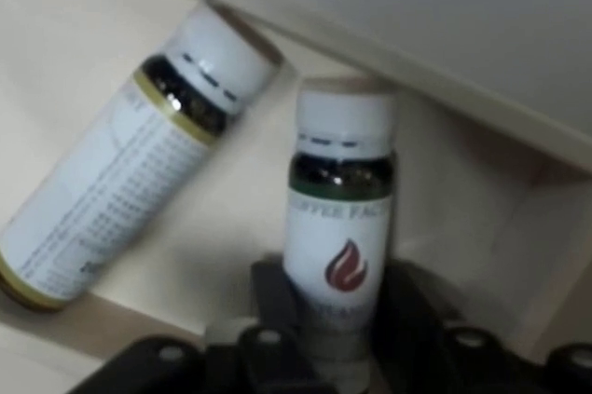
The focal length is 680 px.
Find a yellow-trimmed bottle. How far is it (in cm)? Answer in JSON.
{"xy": [109, 194], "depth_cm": 14.8}
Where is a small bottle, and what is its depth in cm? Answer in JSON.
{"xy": [340, 211], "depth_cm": 14.3}
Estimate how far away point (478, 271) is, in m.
0.17
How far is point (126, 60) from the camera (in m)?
0.16
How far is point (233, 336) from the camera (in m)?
0.15
